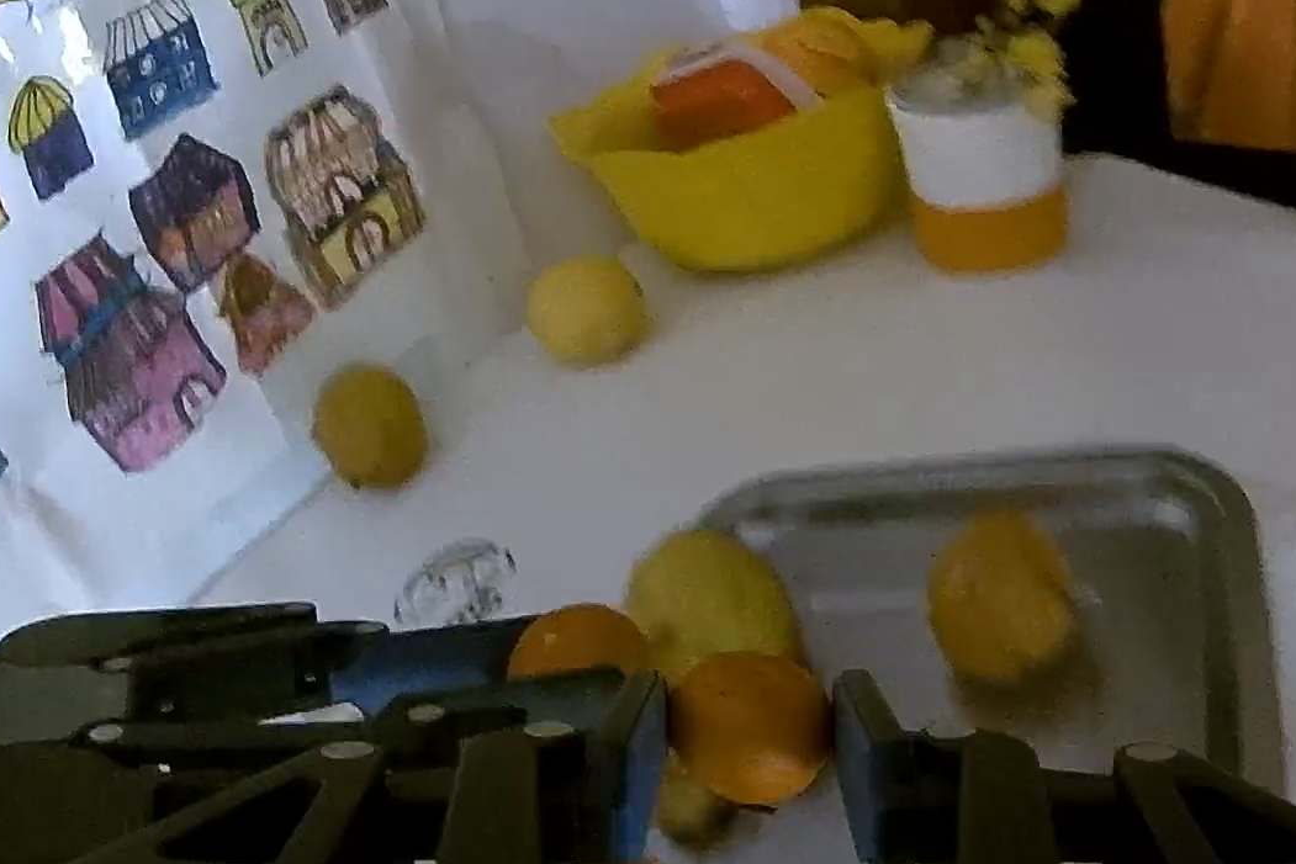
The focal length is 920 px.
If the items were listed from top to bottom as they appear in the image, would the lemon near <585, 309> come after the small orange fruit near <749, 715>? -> no
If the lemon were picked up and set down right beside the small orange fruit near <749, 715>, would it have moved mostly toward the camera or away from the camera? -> toward the camera
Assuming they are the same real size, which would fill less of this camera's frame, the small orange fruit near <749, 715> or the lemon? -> the lemon
